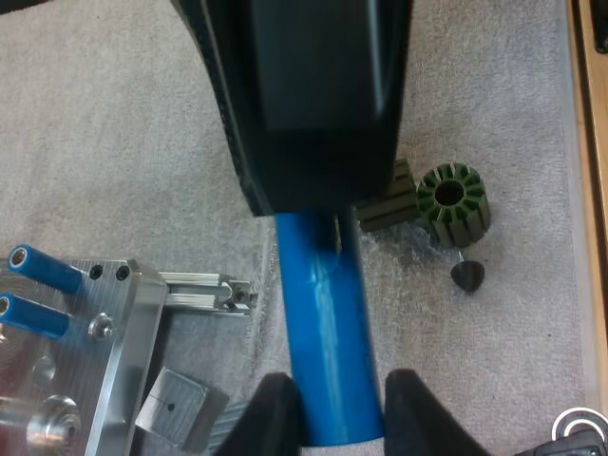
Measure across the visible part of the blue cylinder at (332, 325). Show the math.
Physical size ≈ 1.4 cm
Endpoints: (288, 332), (367, 321)
Apparent size = sqrt((367 - 288)^2 + (332 - 321)^2) = 80 px
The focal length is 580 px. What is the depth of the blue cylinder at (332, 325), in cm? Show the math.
Depth = focal length * physical size / apparent size = 580 * 1.4 / 80 = 10.2 cm
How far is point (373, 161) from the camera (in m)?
0.095
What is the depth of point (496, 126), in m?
0.393
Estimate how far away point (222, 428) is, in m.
0.357
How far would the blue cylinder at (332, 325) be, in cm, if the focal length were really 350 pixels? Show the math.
Depth = focal length * physical size / apparent size = 350 * 1.4 / 80 = 6.1 cm
